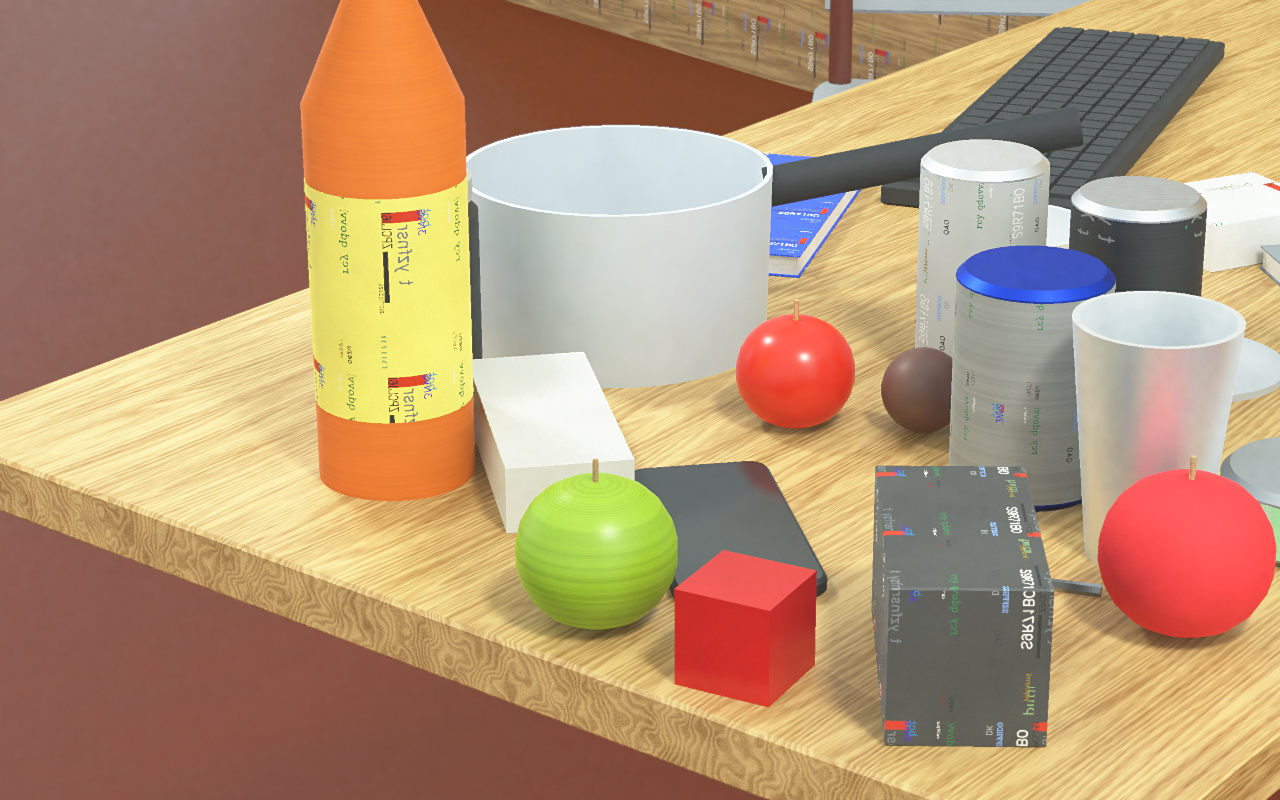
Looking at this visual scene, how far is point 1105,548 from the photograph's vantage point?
1.20 m

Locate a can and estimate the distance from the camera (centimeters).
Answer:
(1021, 364), 130.1 centimeters

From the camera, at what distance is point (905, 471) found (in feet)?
3.94

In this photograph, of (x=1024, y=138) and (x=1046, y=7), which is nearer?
(x=1024, y=138)

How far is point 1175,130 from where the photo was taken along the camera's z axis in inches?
76.04

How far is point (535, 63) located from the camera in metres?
5.34

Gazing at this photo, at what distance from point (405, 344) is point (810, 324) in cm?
21.6

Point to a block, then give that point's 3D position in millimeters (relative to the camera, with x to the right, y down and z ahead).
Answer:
(542, 427), at (-46, 13, 1345)

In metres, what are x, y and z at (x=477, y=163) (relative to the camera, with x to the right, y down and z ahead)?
(-0.089, -0.130, 1.556)

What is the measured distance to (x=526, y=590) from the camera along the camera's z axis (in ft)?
3.96

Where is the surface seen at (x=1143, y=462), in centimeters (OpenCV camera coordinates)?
(22.0, 2.7, 123.7)

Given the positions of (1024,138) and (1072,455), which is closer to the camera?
(1072,455)

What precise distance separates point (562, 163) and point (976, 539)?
0.54m

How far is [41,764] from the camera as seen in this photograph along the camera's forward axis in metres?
2.81

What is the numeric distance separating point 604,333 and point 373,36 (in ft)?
0.83

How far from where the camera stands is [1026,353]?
1299 mm

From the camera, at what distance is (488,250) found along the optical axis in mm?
1490

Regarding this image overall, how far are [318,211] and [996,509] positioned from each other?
1.165 feet

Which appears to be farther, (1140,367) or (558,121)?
(558,121)
